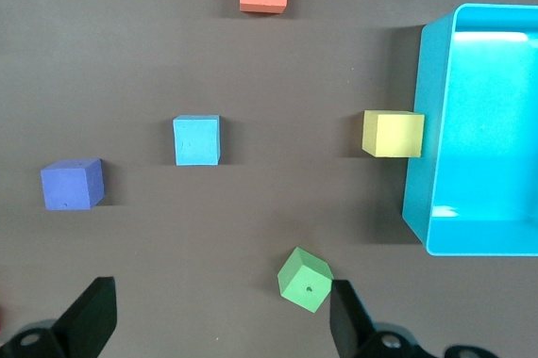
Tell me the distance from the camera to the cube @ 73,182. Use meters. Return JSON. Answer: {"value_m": 0.50}
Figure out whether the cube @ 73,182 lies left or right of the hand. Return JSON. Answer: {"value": "left"}
